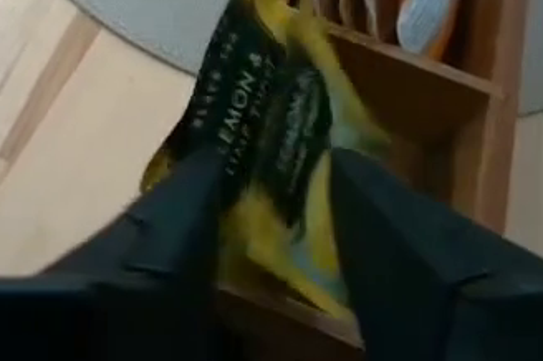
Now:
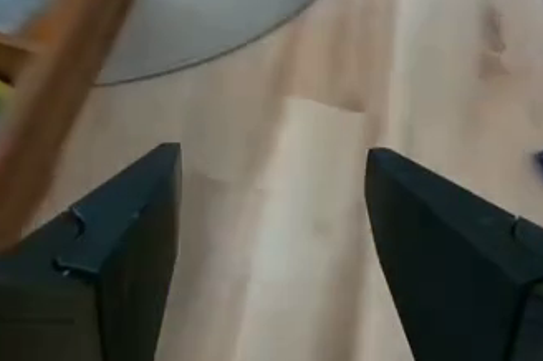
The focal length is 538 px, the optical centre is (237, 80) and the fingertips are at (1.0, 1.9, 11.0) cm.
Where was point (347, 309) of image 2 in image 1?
out of view
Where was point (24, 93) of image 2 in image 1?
[493, 145]
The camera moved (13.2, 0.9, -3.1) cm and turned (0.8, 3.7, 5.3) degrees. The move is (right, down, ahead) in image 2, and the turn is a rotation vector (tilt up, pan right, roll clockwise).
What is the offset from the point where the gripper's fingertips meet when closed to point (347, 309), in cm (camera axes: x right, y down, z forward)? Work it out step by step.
Match in image 1: out of view, so can't triangulate
Depth ≈ 19.7 cm
Right of the camera = (x - centre x) × depth / focal length = (347 - 237) × 19.7 / 538 = 4.0 cm
Down from the camera = (y - centre y) × depth / focal length = (309 - 80) × 19.7 / 538 = 8.4 cm
Offset = (right, down, depth) - fingertips = (4.0, 8.4, 19.7) - (1.0, 1.9, 11.0) = (3.0, 6.5, 8.7) cm
Would closing now pinch that exact spot? no
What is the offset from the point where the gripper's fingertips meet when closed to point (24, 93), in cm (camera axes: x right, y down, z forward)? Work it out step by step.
Match in image 1: (493, 145)
Lens distortion: small
Corrected for the turn = (493, 145) rotated by (-0.8, -3.7, -5.3) degrees = (457, 129)
Disparity in x = 457 - 24 = 433 px
Pixels from centre = 457 - 237 = 220 px
Depth = (focal length × move right - pixels from centre × move ahead) / disparity = (538 × 13.2 - 220 × (-3.1)) / 433 = (7101.6 - (-682)) / 433 = 7783.6 / 433 = 18.0 cm
Right of the camera = (x - centre x) × depth / focal length = (24 - 237) × 18.0 / 538 = -7.1 cm
Down from the camera = (y - centre y) × depth / focal length = (93 - 80) × 18.0 / 538 = 0.4 cm
Offset = (right, down, depth) - fingertips = (-7.1, 0.4, 18.0) - (1.0, 1.9, 11.0) = (-8.1, -1.5, 7.0) cm
Would closing now pinch that exact spot? no
